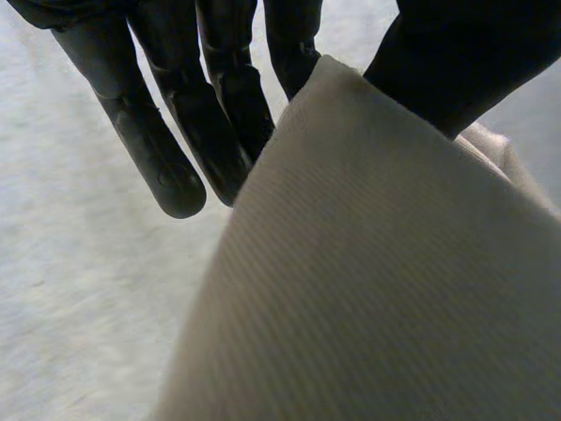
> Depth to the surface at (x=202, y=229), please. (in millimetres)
About 632 millimetres
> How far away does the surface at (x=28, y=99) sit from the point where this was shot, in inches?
About 22.3 inches
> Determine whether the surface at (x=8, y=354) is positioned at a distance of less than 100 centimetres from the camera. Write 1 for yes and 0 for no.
1
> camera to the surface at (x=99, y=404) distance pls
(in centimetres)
About 52.2 centimetres
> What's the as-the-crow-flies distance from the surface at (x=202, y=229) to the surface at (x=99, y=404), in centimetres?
About 29.7 centimetres
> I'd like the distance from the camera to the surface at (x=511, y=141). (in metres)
About 1.012 metres
